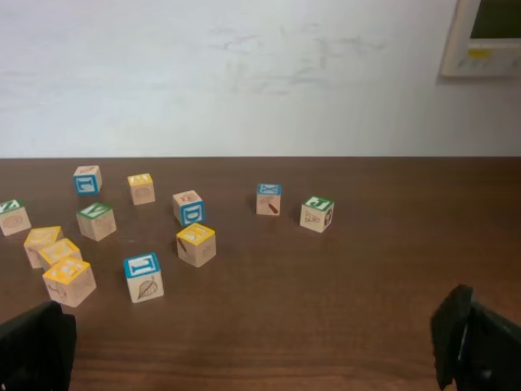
Operator: If a marble started at the block at (x=143, y=272) and rolled straight toward the right edge of the photo, would it cross the photo's centre line?
[A] yes
[B] no
Robot: [A]
Operator: Suppose scene points in front of the lens get negative z values. Which object's z is the minimum of the two, the block at (x=143, y=272) or the blue-edged cube at (x=87, y=174)?
[A] the blue-edged cube
[B] the block
Robot: [A]
Operator: If the camera pans right, does the blue-edged cube at (x=87, y=174) leave the frame later or earlier than whatever is at the centre right now?
[A] later
[B] earlier
Robot: [B]
Operator: Does the block at (x=143, y=272) fail to be farther from the camera than the blue-edged cube at (x=87, y=174)?
[A] no
[B] yes
Robot: [B]
